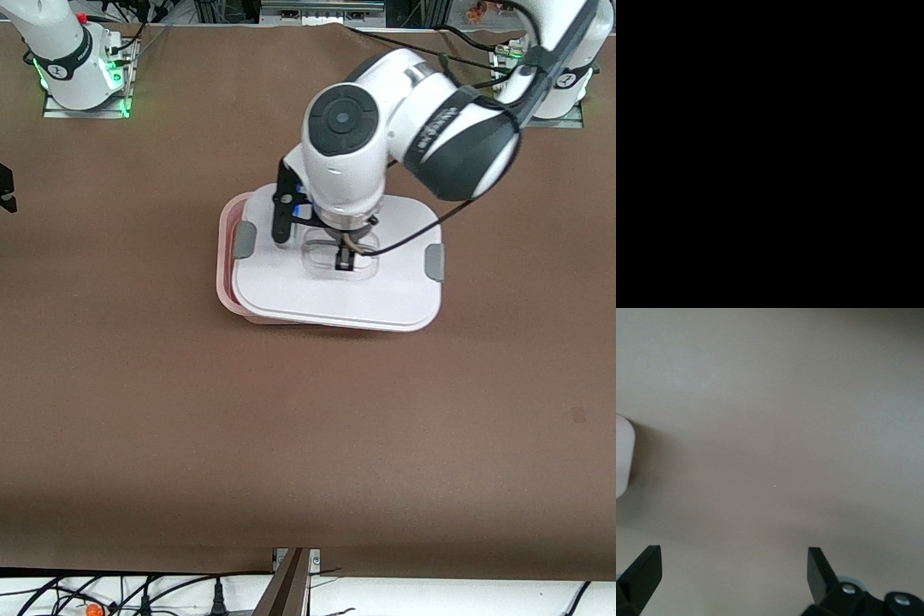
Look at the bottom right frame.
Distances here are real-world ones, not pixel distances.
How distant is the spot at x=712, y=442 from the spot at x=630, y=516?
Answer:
The distance is about 27.6 cm.
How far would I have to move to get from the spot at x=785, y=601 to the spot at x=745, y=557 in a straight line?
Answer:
Somewhere around 14.9 cm.
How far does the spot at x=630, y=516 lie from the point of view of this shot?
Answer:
Roughly 58.0 cm.
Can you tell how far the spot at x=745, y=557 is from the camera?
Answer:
59.6 cm from the camera.
